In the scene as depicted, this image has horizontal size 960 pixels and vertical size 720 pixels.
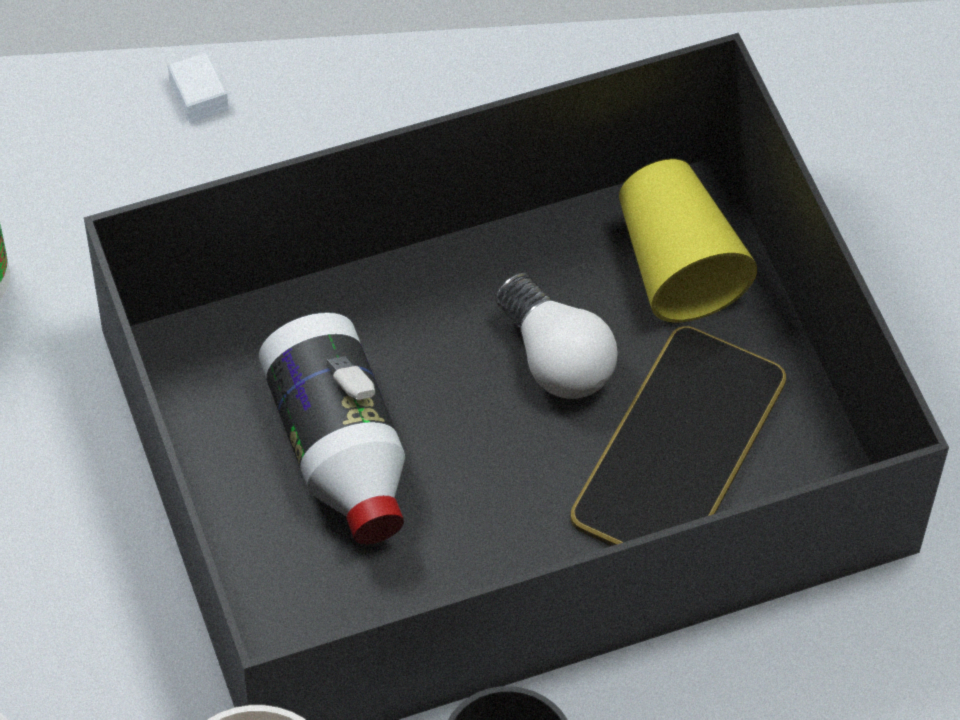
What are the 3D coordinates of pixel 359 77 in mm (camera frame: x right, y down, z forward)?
(-76, -178, 1966)

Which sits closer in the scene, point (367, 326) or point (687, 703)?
point (687, 703)

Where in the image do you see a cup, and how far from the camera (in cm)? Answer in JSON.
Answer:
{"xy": [683, 243], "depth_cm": 182.2}

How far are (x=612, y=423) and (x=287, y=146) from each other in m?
0.281

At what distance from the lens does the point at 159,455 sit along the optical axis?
1.731 metres

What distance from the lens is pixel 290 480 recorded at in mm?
1808

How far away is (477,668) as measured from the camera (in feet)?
5.618

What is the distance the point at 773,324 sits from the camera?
73.59 inches

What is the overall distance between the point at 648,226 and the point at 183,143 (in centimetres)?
30.4

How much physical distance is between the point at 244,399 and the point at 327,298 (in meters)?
0.085

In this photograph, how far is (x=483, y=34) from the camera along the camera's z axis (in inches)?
78.17

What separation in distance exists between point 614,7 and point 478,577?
1264 millimetres

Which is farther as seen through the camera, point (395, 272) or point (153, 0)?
point (153, 0)

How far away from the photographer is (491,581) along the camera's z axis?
1.775 metres

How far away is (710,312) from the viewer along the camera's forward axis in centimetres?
186.9

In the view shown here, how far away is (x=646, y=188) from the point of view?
1.853 metres

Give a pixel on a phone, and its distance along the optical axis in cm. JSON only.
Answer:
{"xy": [679, 439], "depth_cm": 181.7}

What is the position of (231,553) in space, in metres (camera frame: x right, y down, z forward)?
(-0.142, 0.110, 1.782)

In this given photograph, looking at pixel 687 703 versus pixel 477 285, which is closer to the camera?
pixel 687 703
